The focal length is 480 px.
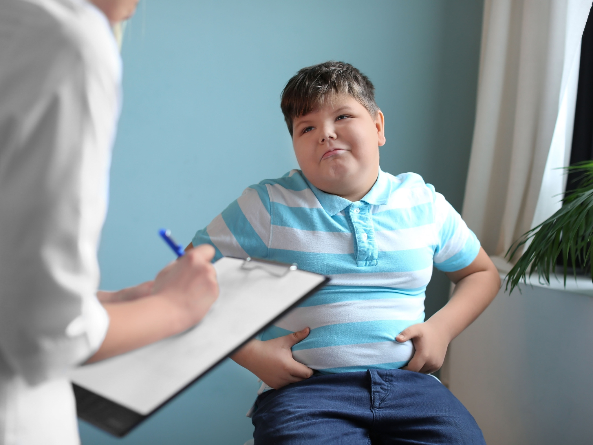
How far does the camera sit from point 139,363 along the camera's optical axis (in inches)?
18.2

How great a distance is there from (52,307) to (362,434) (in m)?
0.64

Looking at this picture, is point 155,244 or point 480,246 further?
point 155,244

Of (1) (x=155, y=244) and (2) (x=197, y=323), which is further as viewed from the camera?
(1) (x=155, y=244)

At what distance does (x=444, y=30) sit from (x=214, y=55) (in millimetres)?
840

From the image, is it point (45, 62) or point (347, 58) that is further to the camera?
point (347, 58)

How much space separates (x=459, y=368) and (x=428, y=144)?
31.1 inches

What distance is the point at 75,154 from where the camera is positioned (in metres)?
0.34

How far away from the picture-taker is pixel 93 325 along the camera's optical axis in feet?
1.19

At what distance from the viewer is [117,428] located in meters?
0.39

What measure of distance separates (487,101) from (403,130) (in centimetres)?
30

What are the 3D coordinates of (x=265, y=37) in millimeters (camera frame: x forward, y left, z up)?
(1542, 99, 589)

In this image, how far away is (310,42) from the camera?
1592mm

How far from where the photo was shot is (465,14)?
5.69 ft

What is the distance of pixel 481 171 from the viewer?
5.27ft

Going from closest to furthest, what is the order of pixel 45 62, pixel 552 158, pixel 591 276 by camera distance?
pixel 45 62 < pixel 591 276 < pixel 552 158

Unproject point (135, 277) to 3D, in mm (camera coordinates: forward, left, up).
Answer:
(1468, 487, -167)

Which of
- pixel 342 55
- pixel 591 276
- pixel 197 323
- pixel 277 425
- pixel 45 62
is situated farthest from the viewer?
pixel 342 55

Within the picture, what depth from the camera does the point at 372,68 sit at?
169 cm

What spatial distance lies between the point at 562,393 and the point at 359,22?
128 centimetres

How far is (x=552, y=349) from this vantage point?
3.90 feet

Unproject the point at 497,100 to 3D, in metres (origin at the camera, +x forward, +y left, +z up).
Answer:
(1.58, -0.66, 0.40)

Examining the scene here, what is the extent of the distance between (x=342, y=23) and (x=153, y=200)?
0.86 meters
